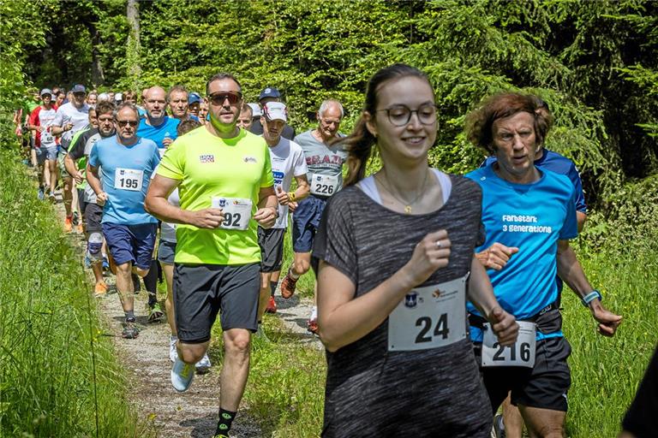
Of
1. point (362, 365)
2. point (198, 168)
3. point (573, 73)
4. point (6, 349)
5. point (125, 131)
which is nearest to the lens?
point (362, 365)

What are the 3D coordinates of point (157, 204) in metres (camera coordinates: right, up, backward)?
(-1.04, 0.09, -5.76)

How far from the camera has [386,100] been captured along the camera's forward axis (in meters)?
3.03

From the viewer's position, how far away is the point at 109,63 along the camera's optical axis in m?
42.8

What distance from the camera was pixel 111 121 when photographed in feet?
35.0

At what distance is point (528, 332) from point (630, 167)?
8.45 meters

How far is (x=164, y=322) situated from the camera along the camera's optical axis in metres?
9.59

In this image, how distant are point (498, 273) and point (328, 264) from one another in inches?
64.6

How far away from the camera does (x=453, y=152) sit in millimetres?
11516

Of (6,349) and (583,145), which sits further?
(583,145)

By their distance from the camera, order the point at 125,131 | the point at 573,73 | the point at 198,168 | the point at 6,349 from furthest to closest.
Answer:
the point at 573,73
the point at 125,131
the point at 198,168
the point at 6,349

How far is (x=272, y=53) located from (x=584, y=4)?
14732 millimetres

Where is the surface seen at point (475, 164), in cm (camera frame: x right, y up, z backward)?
(175, 65, -1135)

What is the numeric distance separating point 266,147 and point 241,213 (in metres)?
0.56

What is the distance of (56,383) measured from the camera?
497 cm

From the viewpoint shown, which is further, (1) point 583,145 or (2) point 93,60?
(2) point 93,60

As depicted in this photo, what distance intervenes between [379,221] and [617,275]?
20.0 ft

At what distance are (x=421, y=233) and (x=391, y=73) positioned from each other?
0.53m

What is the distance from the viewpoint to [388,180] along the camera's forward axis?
3.02 m

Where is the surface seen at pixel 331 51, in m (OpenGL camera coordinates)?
(0.07, 4.17, -23.73)

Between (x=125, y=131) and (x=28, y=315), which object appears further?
(x=125, y=131)

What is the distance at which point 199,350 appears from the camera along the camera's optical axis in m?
5.80

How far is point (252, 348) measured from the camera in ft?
26.4
